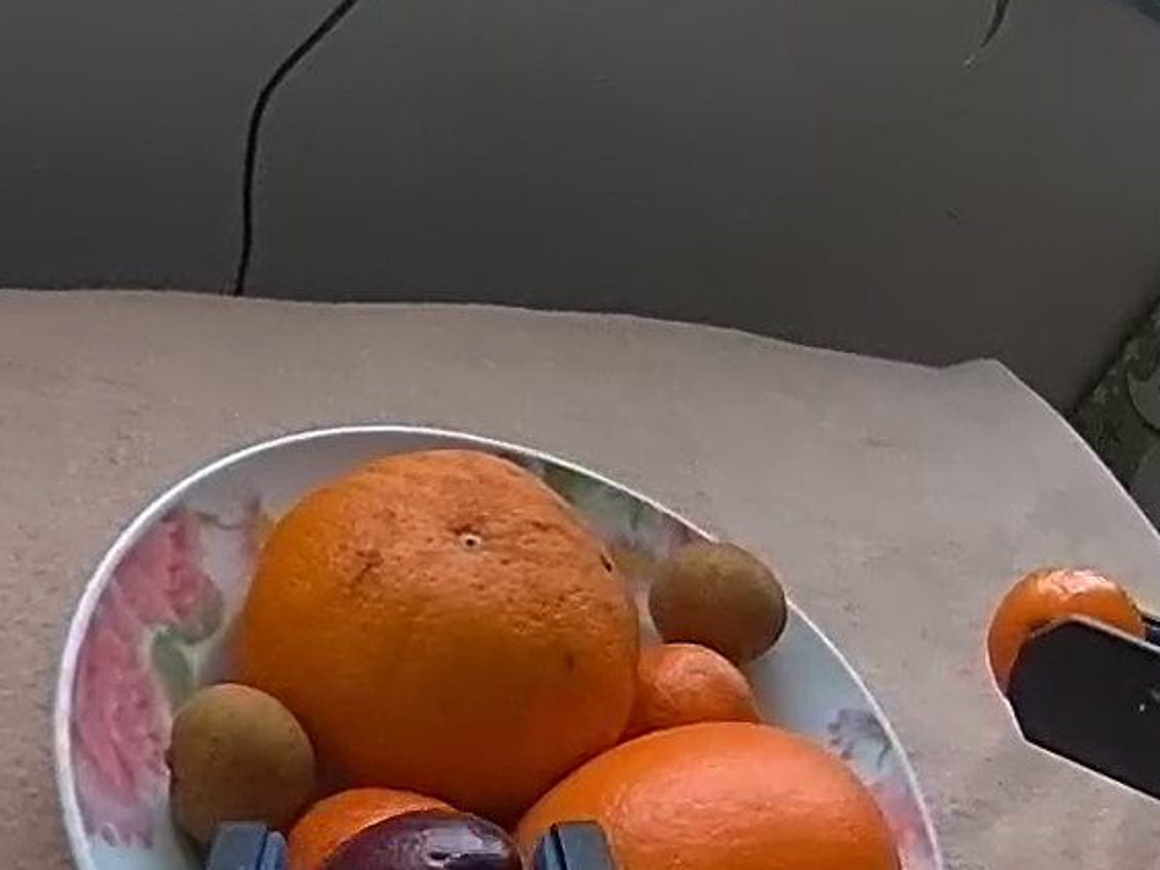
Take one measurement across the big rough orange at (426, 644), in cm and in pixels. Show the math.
Real size ≈ 6.3 cm
Edges: (310, 740), (580, 519)
Size in pixels = √((580 − 310)² + (740 − 519)²) = 349 px
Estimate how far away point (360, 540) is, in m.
0.21
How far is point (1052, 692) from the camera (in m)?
0.16
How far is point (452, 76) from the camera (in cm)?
48.4
